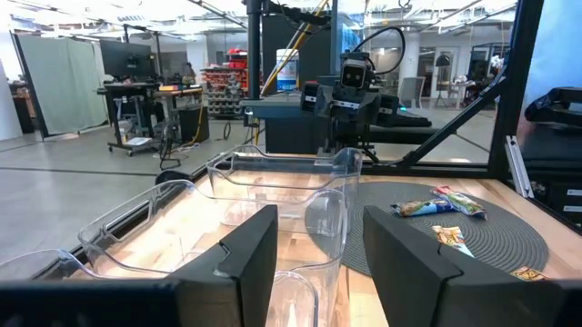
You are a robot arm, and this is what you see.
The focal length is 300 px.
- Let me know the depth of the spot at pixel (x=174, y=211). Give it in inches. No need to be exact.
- around 21in
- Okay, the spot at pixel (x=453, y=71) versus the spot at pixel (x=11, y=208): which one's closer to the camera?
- the spot at pixel (x=11, y=208)
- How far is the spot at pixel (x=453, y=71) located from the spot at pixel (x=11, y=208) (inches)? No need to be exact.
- around 194in
